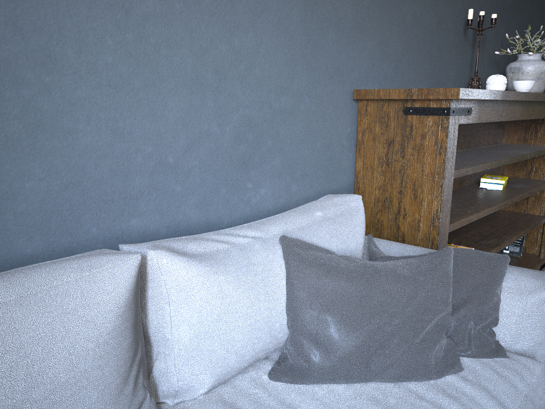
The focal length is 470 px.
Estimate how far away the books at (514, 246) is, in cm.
333.0
